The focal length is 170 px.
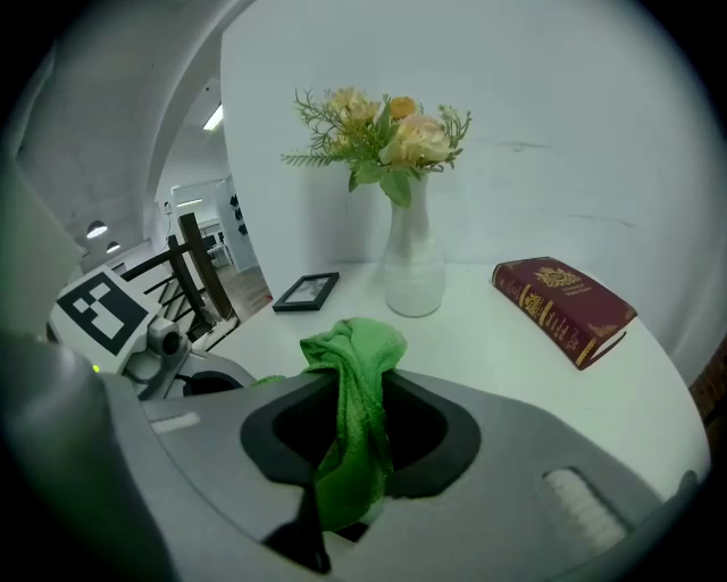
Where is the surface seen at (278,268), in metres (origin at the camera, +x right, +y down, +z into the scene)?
(-0.371, -0.082, 0.701)

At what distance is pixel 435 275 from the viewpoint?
22.1cm

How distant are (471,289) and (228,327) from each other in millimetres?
2090

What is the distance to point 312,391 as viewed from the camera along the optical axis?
0.071 meters

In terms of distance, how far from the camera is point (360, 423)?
79 millimetres

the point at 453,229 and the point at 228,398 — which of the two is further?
the point at 453,229

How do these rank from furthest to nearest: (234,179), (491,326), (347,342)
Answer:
(234,179)
(491,326)
(347,342)

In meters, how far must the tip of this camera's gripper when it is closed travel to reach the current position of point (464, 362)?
0.143

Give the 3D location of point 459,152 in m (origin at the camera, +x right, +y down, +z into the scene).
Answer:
(0.119, -0.168, 0.165)

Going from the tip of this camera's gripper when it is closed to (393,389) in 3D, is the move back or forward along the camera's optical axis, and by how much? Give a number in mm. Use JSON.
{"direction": "back", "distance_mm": 25}

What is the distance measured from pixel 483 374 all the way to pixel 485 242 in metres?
0.331

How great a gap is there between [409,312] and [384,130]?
234 mm

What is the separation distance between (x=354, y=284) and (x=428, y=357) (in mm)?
245

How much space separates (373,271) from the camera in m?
0.442

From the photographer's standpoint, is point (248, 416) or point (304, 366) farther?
point (304, 366)

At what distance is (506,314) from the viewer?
219mm

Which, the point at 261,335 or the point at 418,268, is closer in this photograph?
the point at 418,268

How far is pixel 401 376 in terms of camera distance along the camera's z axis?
0.088 meters

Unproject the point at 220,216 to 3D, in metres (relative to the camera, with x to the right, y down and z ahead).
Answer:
(-3.503, -1.743, 3.308)

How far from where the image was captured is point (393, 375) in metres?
0.090

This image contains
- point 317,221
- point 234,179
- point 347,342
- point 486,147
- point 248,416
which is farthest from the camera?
point 234,179

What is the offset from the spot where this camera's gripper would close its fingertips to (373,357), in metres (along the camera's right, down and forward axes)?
(0.012, -0.011, -0.008)

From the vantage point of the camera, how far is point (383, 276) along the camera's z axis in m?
0.406

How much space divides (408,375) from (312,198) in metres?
0.539

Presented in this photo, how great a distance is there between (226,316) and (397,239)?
2102 mm

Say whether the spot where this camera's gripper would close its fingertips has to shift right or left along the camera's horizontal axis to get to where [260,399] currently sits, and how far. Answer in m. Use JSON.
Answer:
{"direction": "left", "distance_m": 0.034}

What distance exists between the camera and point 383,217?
1.410 feet
